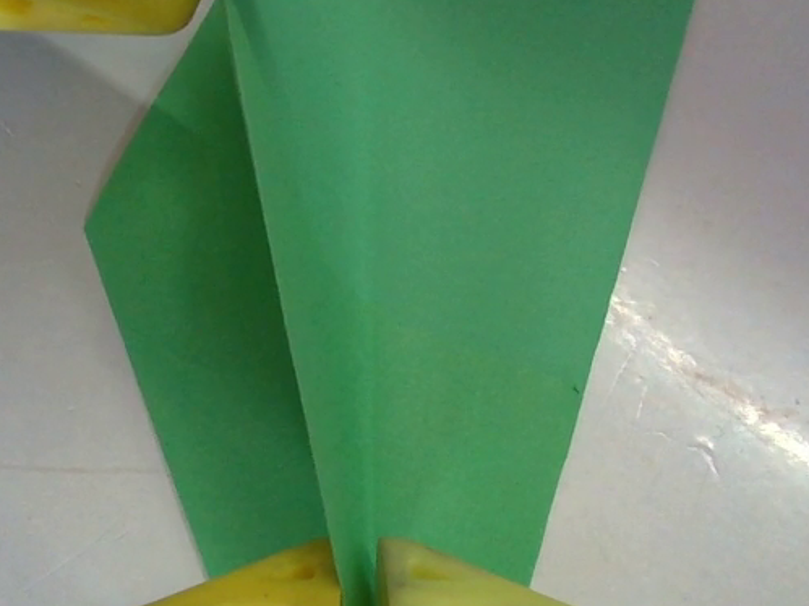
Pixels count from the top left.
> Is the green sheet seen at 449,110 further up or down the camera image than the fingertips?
Up
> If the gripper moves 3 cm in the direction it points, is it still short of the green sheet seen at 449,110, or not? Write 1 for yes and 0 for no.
1
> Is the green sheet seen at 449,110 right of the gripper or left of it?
Right
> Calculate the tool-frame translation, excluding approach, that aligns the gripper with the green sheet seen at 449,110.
Right: 1.7 cm, up: 5.7 cm
